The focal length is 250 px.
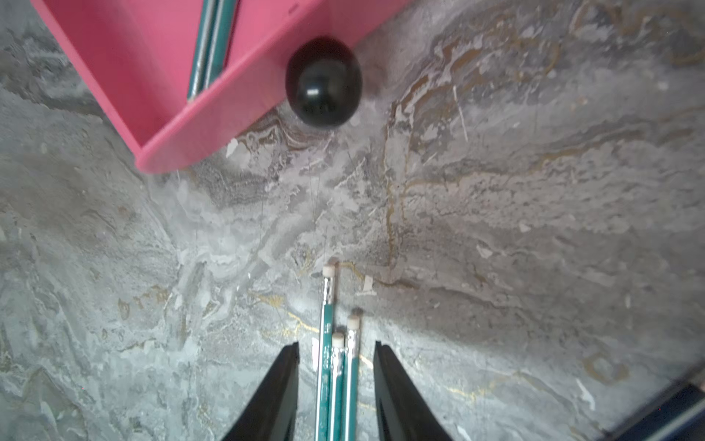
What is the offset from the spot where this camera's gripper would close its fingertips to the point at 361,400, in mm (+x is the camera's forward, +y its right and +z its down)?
(43, 12, 45)

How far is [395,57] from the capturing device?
13.1cm

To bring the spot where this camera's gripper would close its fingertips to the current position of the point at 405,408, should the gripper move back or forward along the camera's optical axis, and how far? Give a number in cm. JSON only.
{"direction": "back", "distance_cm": 2.9}

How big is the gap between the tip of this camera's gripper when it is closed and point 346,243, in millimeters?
59

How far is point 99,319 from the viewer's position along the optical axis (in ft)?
0.694

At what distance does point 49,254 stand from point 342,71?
324 mm

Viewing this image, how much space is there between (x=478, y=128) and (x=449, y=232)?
1.93 inches

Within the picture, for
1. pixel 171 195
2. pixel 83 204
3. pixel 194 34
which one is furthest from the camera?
pixel 83 204

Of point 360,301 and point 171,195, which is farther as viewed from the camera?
point 171,195

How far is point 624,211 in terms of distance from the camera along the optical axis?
103 millimetres

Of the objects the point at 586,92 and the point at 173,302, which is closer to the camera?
the point at 586,92

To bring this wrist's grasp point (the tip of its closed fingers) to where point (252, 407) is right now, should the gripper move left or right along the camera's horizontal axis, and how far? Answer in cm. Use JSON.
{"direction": "left", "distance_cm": 2.1}

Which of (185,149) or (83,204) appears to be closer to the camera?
(185,149)

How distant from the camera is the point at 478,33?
0.119 meters

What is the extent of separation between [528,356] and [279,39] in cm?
16.1

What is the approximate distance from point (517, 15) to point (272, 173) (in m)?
0.146

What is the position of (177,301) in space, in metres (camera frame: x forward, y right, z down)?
(0.183, -0.120, 0.058)

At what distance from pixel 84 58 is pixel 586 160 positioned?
0.221 metres

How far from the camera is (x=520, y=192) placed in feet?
0.375

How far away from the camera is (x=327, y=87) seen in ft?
0.292

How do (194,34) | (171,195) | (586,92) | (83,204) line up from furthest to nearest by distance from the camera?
(83,204)
(171,195)
(194,34)
(586,92)

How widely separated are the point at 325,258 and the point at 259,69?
94mm

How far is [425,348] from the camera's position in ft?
0.420

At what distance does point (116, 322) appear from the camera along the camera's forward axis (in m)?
0.205

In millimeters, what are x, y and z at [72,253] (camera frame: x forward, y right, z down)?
(223, -242, 31)

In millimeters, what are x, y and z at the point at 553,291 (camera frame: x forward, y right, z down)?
(111, 97, 31)

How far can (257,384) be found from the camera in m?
0.161
